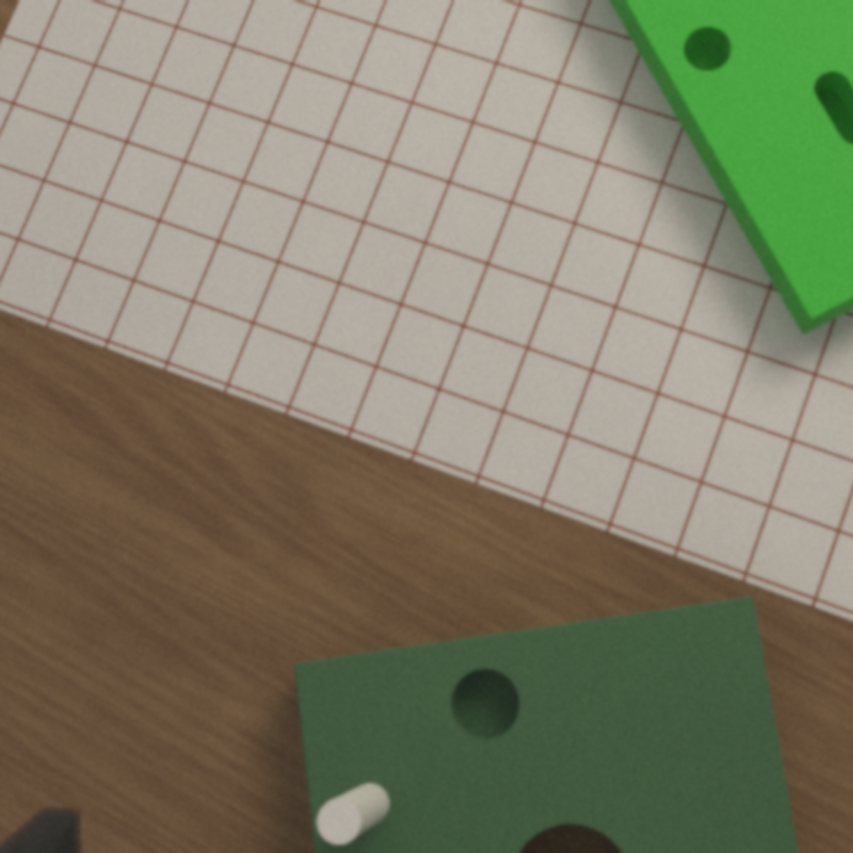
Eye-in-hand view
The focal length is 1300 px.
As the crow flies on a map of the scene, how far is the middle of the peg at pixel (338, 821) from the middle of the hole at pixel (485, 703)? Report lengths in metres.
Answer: 0.03
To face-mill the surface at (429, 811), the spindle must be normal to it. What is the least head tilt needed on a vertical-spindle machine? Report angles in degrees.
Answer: 0
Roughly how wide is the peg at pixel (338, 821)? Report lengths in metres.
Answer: 0.01
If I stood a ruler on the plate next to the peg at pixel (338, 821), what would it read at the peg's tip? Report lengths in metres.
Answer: 0.03
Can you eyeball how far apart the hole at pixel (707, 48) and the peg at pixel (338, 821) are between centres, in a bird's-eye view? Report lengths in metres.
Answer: 0.20
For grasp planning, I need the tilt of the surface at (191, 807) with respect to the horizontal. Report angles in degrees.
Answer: 0
